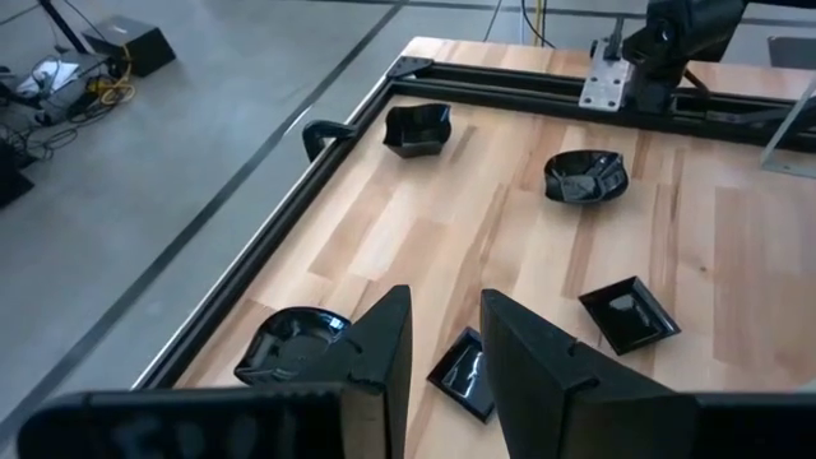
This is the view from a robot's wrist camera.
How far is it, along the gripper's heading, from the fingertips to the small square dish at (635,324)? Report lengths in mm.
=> ~221 mm
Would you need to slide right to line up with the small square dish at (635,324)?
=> yes
